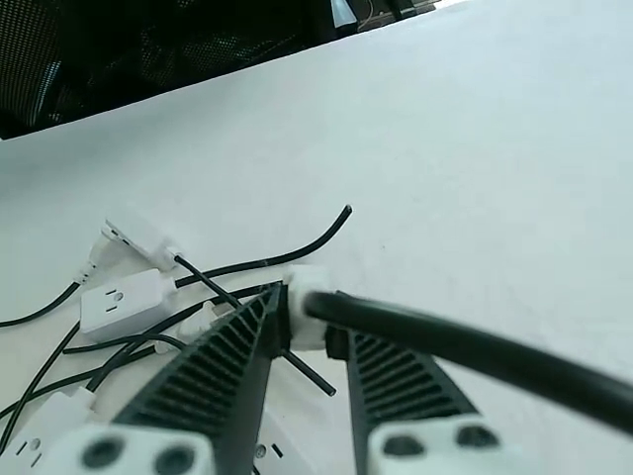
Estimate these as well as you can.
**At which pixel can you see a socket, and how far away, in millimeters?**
(123, 296), 262 mm

